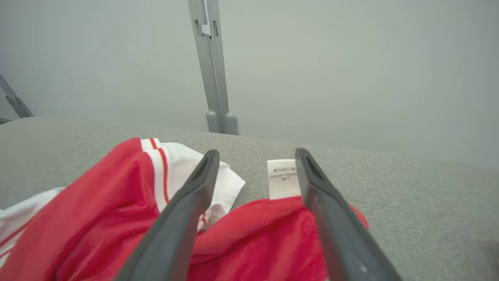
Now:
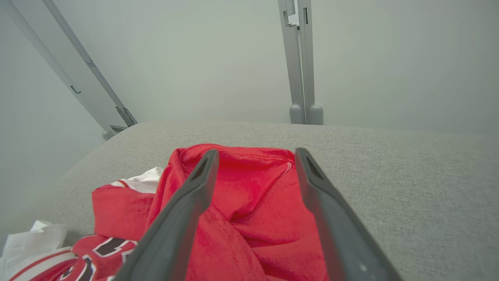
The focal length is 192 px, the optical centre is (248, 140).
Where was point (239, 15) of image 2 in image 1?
[153, 15]
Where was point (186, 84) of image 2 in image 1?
[95, 78]
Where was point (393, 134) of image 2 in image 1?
[264, 144]
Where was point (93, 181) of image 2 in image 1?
out of view
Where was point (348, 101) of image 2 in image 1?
[256, 112]
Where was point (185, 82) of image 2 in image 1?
[94, 76]
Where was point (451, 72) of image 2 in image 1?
[330, 94]
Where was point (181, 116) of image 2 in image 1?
[90, 113]
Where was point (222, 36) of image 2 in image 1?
[134, 33]
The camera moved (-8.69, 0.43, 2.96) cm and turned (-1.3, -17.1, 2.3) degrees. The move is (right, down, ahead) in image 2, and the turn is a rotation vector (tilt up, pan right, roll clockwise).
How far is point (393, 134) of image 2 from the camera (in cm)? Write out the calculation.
Same point in image 1: (264, 144)
Lens distortion: small
Corrected for the turn = (264, 144) rotated by (1.3, 17.1, -2.3) degrees = (325, 138)
Parallax in x = 325 - 393 = -68 px
Pixels from centre = 325 - 248 = 77 px
Depth = (focal length * move right - pixels from centre * move ahead) / parallax = (192 * (-8.69) - 77 * 2.96) / (-68) = (-1668.48 - 227.92) / (-68) = -1896.4 / (-68) = 27.9 cm
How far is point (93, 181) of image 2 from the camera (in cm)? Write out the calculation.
Same point in image 1: out of view, so can't triangulate
Depth by eye ~ 35.1 cm
